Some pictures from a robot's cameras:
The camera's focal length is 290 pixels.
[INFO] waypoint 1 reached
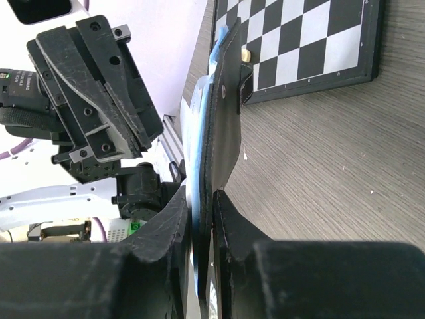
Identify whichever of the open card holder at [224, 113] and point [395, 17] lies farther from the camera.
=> Point [395, 17] is the farther one.
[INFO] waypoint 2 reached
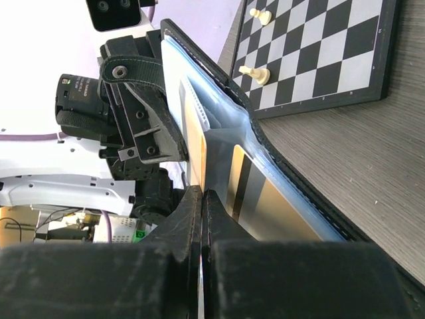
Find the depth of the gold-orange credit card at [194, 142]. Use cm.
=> 15.0 cm.
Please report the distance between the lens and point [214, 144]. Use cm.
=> I'd estimate 13.0 cm.
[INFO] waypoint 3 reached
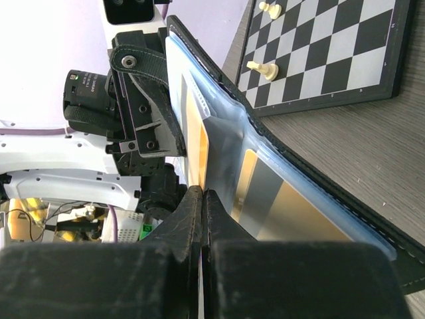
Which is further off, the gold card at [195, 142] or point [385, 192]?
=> Point [385, 192], by depth.
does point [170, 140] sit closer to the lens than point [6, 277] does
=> no
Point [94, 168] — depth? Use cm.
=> The camera is 38.0 cm from point [94, 168].
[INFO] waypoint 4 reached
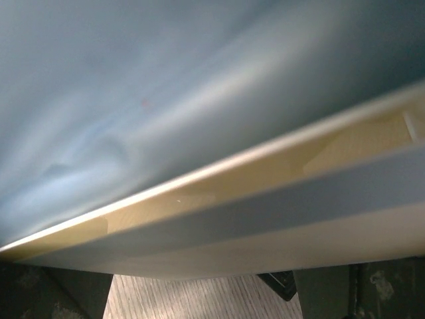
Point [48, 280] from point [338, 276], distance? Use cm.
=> Just about 8.2 cm.
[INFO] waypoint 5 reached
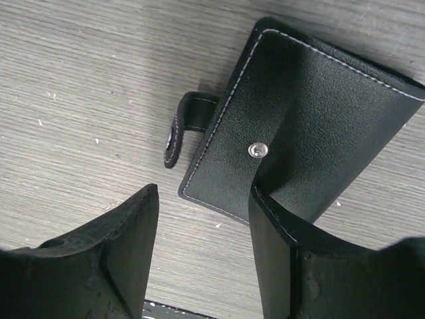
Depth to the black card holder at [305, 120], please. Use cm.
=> About 11.9 cm from the camera.
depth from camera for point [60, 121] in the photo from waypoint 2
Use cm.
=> It's roughly 29.7 cm from the lens.
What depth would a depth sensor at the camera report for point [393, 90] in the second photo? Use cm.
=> I'd say 26.6 cm.
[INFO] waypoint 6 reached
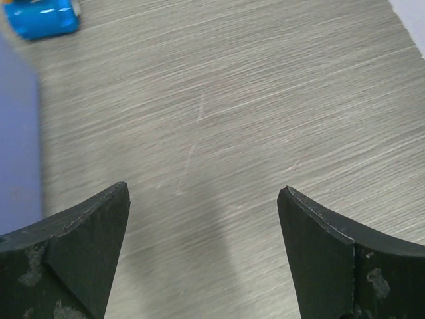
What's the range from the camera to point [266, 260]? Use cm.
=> Somewhere near 23.3 cm.
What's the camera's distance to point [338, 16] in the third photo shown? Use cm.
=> 32.1 cm, roughly.
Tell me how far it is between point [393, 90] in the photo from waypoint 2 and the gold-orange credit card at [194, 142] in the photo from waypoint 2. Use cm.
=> Estimated: 21.9 cm.
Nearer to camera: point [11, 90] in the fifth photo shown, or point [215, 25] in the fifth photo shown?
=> I'd say point [215, 25] in the fifth photo shown.
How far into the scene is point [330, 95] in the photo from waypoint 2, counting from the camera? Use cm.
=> That's 30.7 cm.
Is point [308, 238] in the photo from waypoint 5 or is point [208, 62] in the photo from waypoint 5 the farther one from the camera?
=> point [208, 62] in the photo from waypoint 5
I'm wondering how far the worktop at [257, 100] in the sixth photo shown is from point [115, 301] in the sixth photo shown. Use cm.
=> I'd say 20.8 cm.
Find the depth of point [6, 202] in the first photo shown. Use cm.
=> I'd estimate 40.8 cm.
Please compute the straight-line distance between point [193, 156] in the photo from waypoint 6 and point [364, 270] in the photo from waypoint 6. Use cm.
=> About 19.3 cm.
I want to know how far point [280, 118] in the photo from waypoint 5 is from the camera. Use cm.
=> It's about 12.1 cm away.
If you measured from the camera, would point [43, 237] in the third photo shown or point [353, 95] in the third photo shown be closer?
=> Point [353, 95] in the third photo shown, by the look of it.
